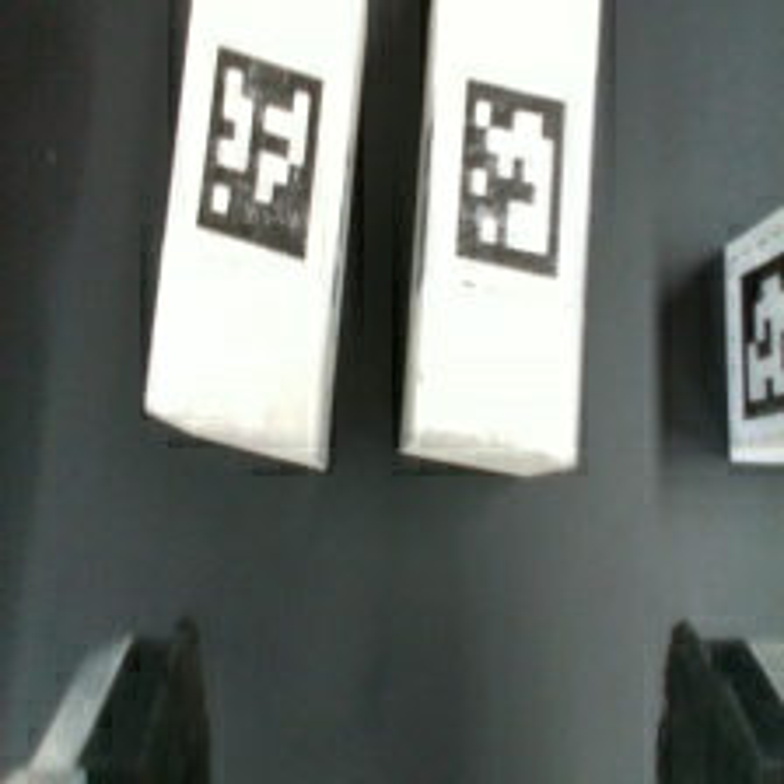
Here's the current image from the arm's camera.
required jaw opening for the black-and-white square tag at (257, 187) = 2 cm
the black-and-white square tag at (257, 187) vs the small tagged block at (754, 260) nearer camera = the black-and-white square tag
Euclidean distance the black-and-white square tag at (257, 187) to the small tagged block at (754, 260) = 11 cm
